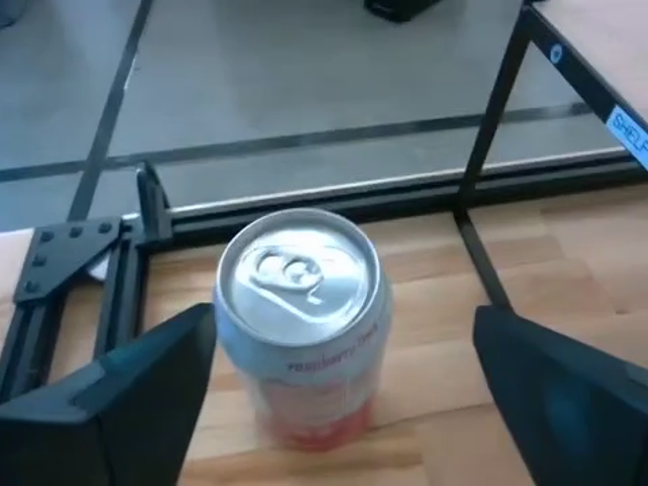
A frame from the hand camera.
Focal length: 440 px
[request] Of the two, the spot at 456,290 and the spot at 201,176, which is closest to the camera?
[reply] Going with the spot at 456,290.
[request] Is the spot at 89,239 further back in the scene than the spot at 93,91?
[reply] Nope
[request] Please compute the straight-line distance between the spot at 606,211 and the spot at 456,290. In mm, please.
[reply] I get 134 millimetres.
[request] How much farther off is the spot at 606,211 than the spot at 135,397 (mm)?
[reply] The spot at 606,211 is farther by 253 millimetres.
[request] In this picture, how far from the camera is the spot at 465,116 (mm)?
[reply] Roughly 1721 millimetres from the viewpoint.
